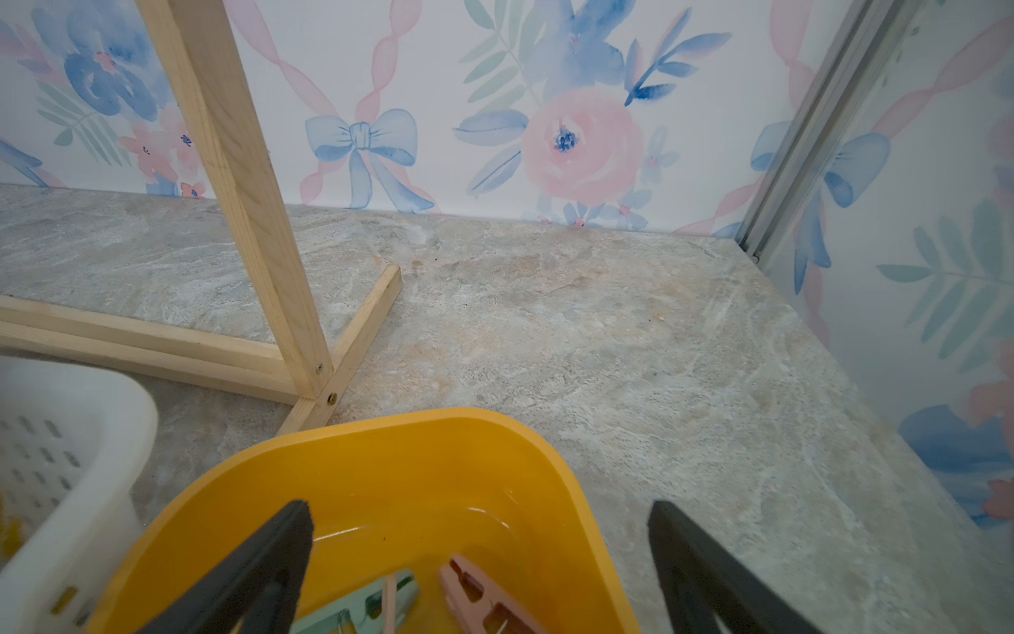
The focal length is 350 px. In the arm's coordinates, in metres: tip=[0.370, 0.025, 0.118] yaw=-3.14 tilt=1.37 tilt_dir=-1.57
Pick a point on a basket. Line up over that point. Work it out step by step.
Basket: at (79, 417)
Where the gripper would land: (481, 619)
Gap right in the picture ≈ -0.140 m
Gap up in the picture ≈ 0.030 m
Picture right, in the arm's axes = (cos(yaw), sin(yaw)) = (cos(-3.14), sin(-3.14)) = (-1.000, -0.002)
Picture up, in the arm's axes = (-sin(yaw), cos(yaw)) = (0.002, -1.000)
Move = gap right · picture right + gap up · picture up = -0.140 · (-1.000, -0.002) + 0.030 · (0.002, -1.000) = (0.140, -0.030) m
New position = tip + move = (0.370, 0.025) + (0.140, -0.030) = (0.510, -0.005) m
Length of the move = √(0.140² + (-0.030)²) = 0.143 m
Lined up before moving (within 0.02 m)? 0.143 ≥ 0.02, so no
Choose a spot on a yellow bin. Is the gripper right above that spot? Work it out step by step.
Yellow bin: at (428, 485)
Where the gripper would land: (481, 619)
Gap right in the picture ≈ -0.029 m
Gap up in the picture ≈ 0.051 m
Picture right, in the arm's axes = (cos(yaw), sin(yaw)) = (cos(-3.14), sin(-3.14)) = (-1.000, -0.002)
Picture up, in the arm's axes = (-sin(yaw), cos(yaw)) = (0.002, -1.000)
Move = gap right · picture right + gap up · picture up = -0.029 · (-1.000, -0.002) + 0.051 · (0.002, -1.000) = (0.029, -0.051) m
New position = tip + move = (0.370, 0.025) + (0.029, -0.051) = (0.399, -0.026) m
Length of the move = √(0.029² + (-0.051)²) = 0.059 m
Lined up (within 0.02 m)? 0.059 ≥ 0.02, so no
